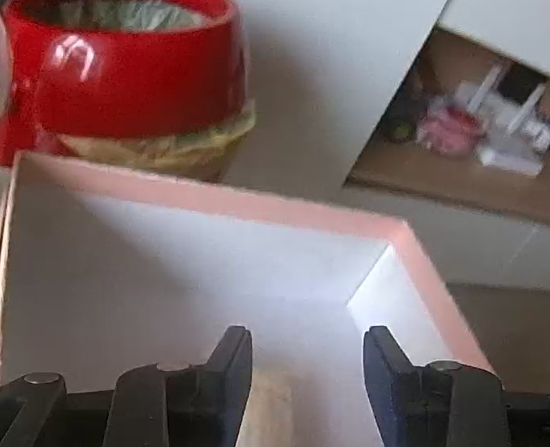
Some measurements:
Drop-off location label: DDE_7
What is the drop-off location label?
The drop-off location label is DDE_7.
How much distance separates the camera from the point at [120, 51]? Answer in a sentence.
The camera is separated from the point at [120, 51] by 44.2 centimeters.
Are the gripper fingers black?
Yes, the gripper fingers are black.
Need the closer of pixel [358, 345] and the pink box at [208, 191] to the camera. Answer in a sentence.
Comparing pixel [358, 345] and the pink box at [208, 191], the smaller distance from the camera belongs to the pink box at [208, 191].
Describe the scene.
A black two-fingered gripper is held over an open box with white inner walls and a pale pink rim. Behind the box is a shiny red, rounded object with an open top, and a pale wall or cabinet surface. At the upper right, an open brown compartment holds blurry pink, white and dark items.
